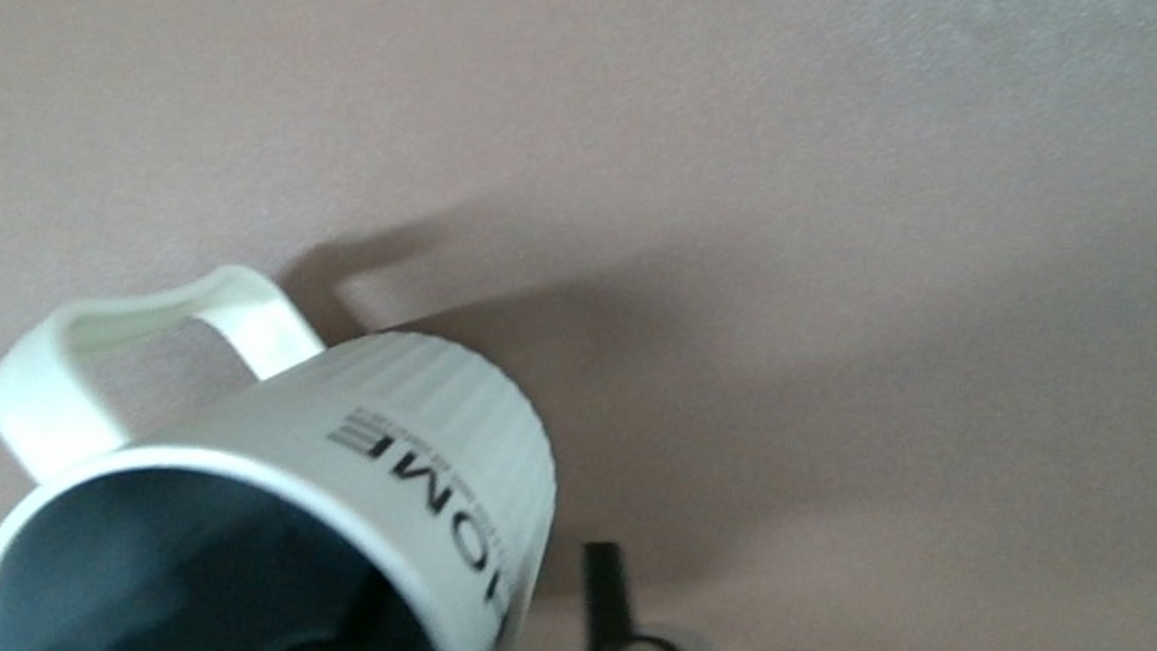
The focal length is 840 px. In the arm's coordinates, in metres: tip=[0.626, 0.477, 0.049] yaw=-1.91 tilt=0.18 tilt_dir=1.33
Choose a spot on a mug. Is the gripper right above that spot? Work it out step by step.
Mug: pixel (270, 560)
Going straight down, the gripper lands at: (499, 584)
Gap right in the image ≈ -0.052 m
Gap up in the image ≈ -0.002 m
Image right, in the arm's axes = (cos(yaw), sin(yaw)) = (cos(-1.91), sin(-1.91)) = (-0.333, -0.943)
Image up, in the arm's axes = (-sin(yaw), cos(yaw)) = (0.943, -0.333)
Move = gap right * image right + gap up * image up = -0.052 * (-0.333, -0.943) + (-0.002) * (0.943, -0.333) = (0.015, 0.050) m
Goal = tip + move = (0.626, 0.477) + (0.015, 0.050) = (0.641, 0.527) m
Length of the move = sqrt(0.015^2 + 0.050^2) = 0.052 m
Lined up (within 0.02 m)? 0.052 >= 0.02, so no
